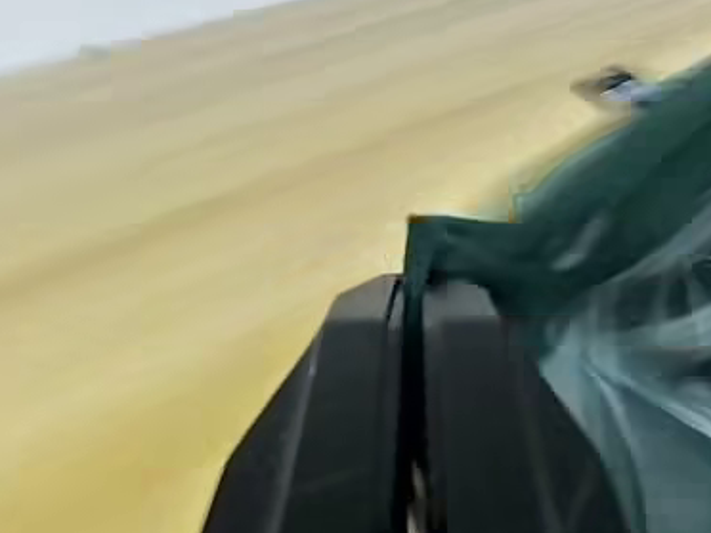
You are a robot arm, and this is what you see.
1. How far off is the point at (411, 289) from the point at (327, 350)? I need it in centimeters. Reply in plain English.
Best guess: 1.9cm.
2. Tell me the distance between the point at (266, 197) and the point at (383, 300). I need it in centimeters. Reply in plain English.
They're about 31.0cm apart.
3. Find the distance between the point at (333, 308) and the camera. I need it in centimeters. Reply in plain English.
Maybe 7.9cm.
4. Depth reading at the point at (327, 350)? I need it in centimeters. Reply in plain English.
I'd estimate 7.1cm.
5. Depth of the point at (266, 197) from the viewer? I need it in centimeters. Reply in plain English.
About 38.1cm from the camera.
